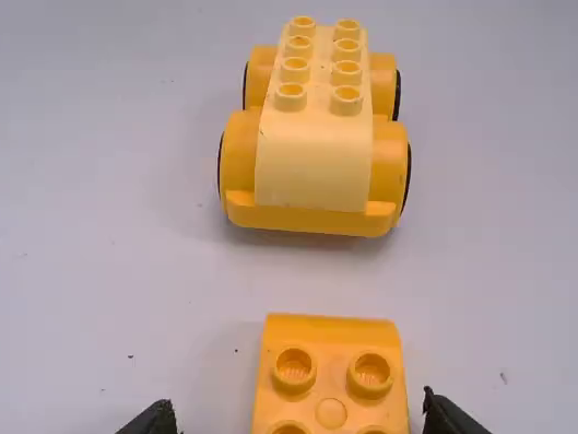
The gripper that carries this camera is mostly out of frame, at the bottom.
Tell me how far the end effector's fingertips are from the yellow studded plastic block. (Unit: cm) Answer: 1.2
